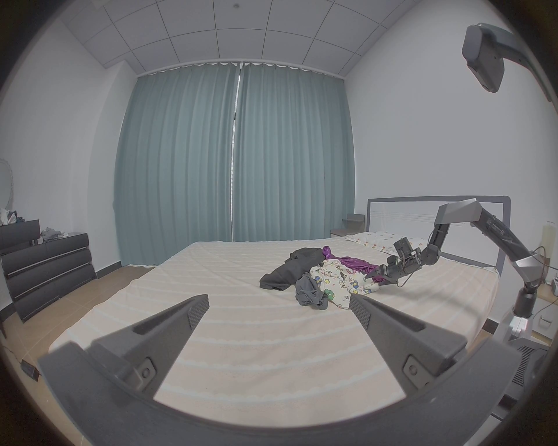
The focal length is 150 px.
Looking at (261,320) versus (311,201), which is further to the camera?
(311,201)

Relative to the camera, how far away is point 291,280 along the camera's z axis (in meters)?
0.609

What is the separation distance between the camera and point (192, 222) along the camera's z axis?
1.618 m

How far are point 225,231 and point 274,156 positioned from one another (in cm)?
105.9

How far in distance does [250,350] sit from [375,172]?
1.977 meters

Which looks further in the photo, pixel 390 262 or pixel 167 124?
pixel 167 124

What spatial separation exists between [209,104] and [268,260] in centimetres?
199.0

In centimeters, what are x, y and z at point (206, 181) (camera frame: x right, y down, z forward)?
(-82.6, -47.7, 159.9)

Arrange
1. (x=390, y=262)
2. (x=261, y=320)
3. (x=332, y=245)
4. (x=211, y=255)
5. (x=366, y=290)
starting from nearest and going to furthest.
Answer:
(x=261, y=320) → (x=390, y=262) → (x=366, y=290) → (x=211, y=255) → (x=332, y=245)

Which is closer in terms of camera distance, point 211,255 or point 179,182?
point 211,255

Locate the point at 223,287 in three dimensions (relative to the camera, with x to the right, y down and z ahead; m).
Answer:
(-0.234, 0.278, 0.597)

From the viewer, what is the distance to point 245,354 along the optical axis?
278 mm

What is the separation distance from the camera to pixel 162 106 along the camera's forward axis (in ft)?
4.505

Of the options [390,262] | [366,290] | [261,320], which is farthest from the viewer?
[366,290]

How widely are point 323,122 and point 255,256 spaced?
1945 mm

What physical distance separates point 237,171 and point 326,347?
68.38 inches

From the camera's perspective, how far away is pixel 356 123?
1.755 meters

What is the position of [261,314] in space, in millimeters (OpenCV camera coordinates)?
(-53, 293, 435)

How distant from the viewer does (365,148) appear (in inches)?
65.58

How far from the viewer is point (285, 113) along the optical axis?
5.523 ft

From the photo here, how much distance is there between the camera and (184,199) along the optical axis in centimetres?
158.2

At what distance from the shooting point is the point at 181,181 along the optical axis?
1553 mm

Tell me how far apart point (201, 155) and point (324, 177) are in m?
1.544
